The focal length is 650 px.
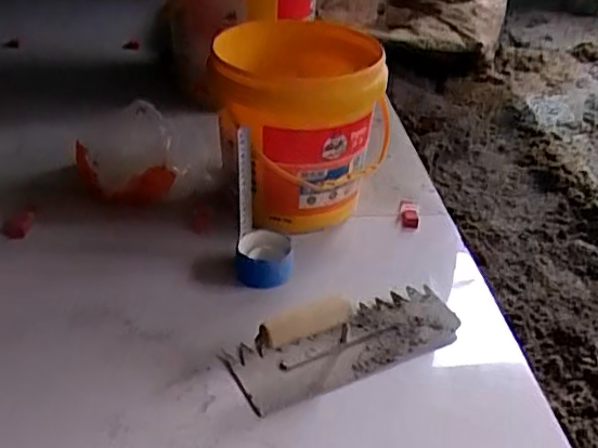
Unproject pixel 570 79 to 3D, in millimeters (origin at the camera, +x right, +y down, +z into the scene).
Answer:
(784, -418, 1883)

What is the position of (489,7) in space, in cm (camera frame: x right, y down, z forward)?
(48.4, -55.3, 165.8)

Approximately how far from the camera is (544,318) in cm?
83.2

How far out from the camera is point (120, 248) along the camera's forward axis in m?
0.897

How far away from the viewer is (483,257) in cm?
92.3

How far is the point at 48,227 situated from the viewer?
0.930m

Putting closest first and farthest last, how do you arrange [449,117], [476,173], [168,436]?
[168,436] < [476,173] < [449,117]

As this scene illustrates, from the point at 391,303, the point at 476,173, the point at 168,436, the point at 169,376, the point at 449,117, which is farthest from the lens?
the point at 449,117

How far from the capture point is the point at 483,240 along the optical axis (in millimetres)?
972

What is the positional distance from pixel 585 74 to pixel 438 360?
4.531 ft

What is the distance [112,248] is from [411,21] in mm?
932

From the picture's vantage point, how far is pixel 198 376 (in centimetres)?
72.3

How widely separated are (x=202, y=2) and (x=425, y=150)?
49.8 centimetres

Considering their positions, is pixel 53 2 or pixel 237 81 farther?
pixel 53 2

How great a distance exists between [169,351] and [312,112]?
344 mm

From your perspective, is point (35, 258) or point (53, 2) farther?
point (53, 2)

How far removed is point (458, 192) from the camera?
119.5cm

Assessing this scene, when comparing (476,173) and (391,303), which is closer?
(391,303)

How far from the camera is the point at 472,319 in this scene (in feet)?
2.699

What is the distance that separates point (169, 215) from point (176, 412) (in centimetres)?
34.3

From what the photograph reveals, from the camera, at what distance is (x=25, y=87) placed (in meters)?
1.512

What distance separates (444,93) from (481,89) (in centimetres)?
10.4

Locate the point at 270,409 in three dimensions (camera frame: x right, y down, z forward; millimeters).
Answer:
(-30, 196, 690)
